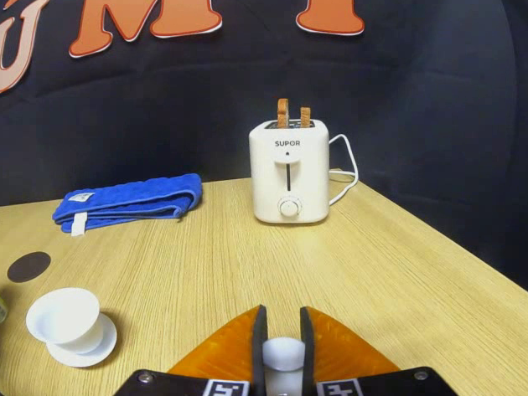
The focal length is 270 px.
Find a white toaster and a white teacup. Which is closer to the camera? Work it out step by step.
White toaster: at (290, 150), depth ≈ 40.7 cm
White teacup: at (78, 334), depth ≈ 13.9 cm
Compare the depths: 13.9 < 40.7
Answer: white teacup
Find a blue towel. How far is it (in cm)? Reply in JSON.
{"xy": [156, 198], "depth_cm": 51.6}
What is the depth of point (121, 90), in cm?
51.7
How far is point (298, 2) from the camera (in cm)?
49.9
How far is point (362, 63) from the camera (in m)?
0.609
